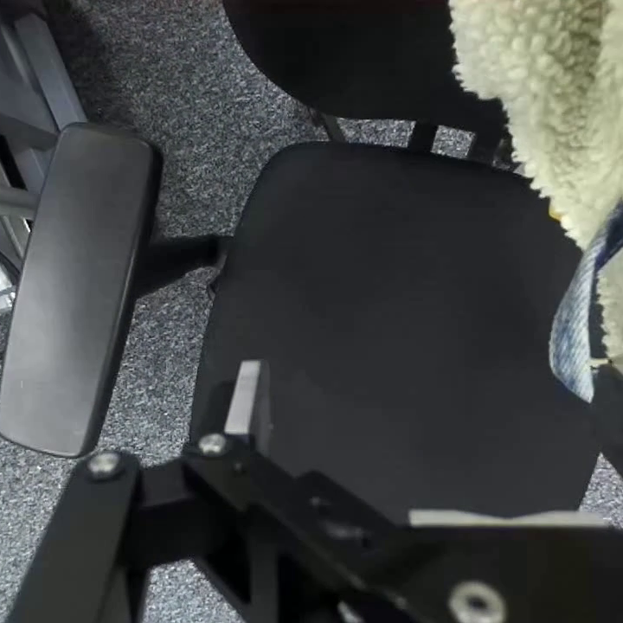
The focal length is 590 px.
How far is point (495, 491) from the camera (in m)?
0.67
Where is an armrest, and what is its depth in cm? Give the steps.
Position in the image: (94, 217)
Edges: (41, 451), (114, 130)
Size in the image = sqrt((114 - 41)^2 + (451 - 130)^2) = 329 px
Physical size ≈ 23.6 cm
Distance from the camera = focal length * physical size / size in the image = 590 * 23.6 / 329 = 42.3 cm
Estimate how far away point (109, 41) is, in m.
1.14
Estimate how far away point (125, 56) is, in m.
1.14
